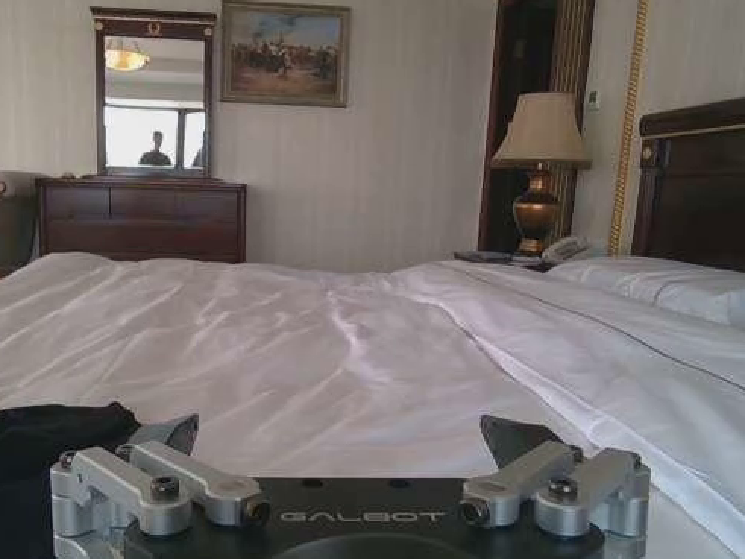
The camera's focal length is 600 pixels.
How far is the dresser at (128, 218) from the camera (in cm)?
325.8
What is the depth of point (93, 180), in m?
3.238
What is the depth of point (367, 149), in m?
3.813
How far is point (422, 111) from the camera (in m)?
3.807
